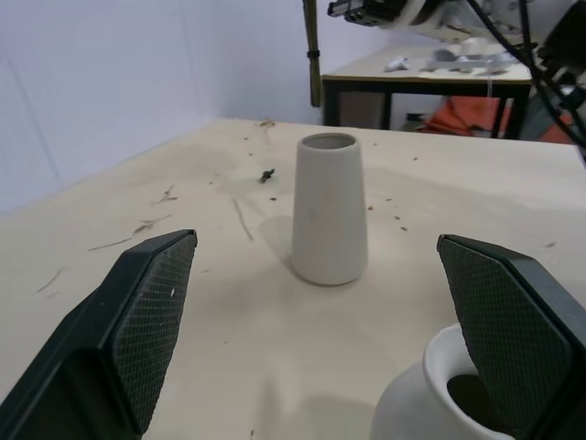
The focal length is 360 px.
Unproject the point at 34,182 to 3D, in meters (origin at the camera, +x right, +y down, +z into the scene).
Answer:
(-0.418, -0.063, 0.577)

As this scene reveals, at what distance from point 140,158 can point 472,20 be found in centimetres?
60.5

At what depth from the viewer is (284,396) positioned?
24.1cm

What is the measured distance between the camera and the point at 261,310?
1.033 ft

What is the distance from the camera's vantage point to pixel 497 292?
0.248 feet

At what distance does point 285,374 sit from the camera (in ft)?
0.837

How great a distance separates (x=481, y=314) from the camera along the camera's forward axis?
81 millimetres

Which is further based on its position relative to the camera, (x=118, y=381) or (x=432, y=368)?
(x=432, y=368)

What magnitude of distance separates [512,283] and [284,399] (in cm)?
20.5

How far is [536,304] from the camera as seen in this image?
0.066 m

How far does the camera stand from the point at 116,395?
0.061 m

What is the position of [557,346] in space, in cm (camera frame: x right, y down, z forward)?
(4.5, 2.1, 6.0)

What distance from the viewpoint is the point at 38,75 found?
0.549 meters

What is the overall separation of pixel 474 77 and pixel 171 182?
93.4 centimetres

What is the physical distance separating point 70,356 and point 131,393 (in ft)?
0.045

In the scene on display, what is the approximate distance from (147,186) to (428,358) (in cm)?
53.4

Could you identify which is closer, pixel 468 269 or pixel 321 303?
pixel 468 269

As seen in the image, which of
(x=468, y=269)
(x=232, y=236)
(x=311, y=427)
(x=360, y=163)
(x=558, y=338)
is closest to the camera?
(x=558, y=338)

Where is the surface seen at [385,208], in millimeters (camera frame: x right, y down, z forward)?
(118, -16, 459)

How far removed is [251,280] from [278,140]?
1.473ft

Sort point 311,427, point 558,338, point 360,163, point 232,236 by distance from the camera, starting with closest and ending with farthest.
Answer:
point 558,338 < point 311,427 < point 360,163 < point 232,236

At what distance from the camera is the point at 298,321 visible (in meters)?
0.300
